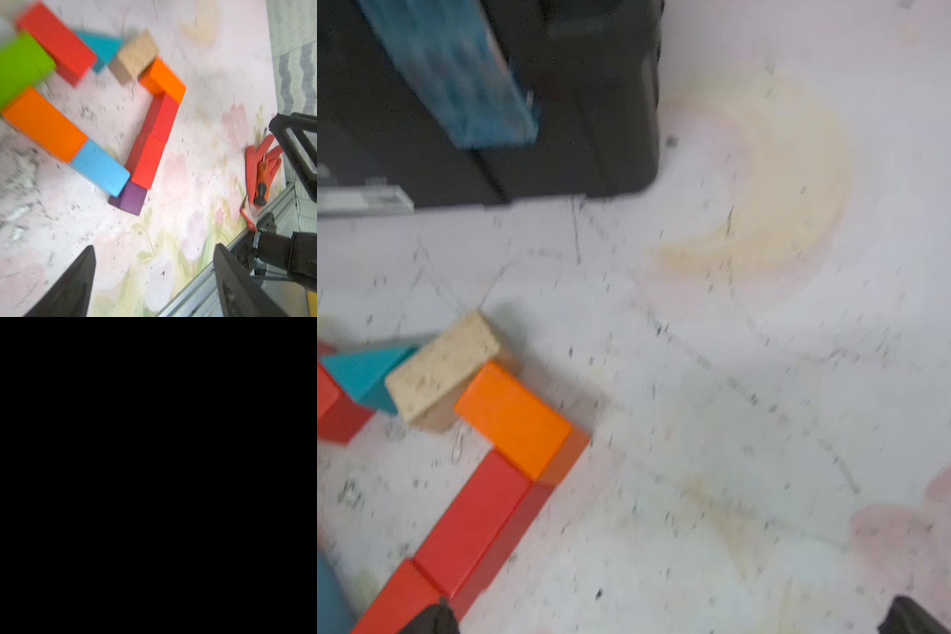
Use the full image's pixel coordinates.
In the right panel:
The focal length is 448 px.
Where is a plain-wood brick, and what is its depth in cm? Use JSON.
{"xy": [444, 371], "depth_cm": 23.3}
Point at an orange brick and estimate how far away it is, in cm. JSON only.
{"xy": [513, 422], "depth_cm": 22.0}
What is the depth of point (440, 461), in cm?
25.0
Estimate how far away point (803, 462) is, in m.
0.22
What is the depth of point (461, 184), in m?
0.27
